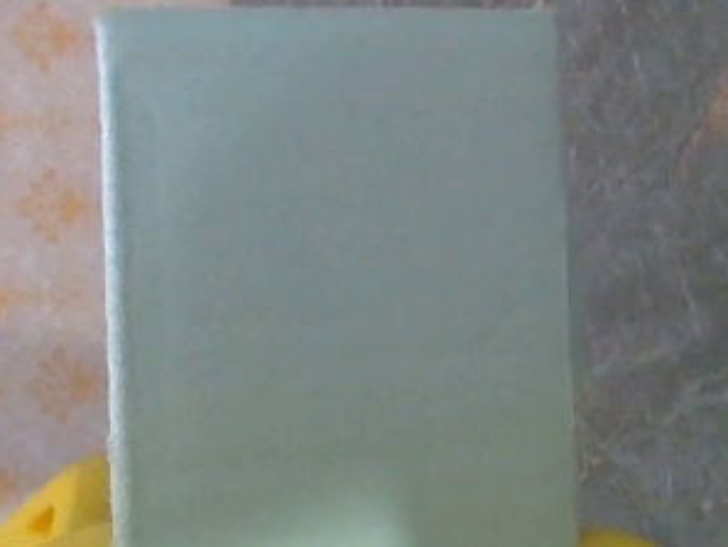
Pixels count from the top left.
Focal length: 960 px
<question>Of the point at (616,195) and the point at (344,452), which has the smaller depth? Use a full sentence.</question>
<answer>Comparing the point at (616,195) and the point at (344,452), the smaller distance from the camera belongs to the point at (344,452).</answer>
<question>distance camera the point at (8,329)
Use a full sentence.</question>
<answer>From the look of it, the point at (8,329) is 752 mm from the camera.</answer>
<question>Which would the camera see as farther away: the point at (329,15) or the point at (101,442)? Use a full sentence.</question>
<answer>In this photo, of the point at (329,15) and the point at (101,442), the more distant one is the point at (101,442).</answer>
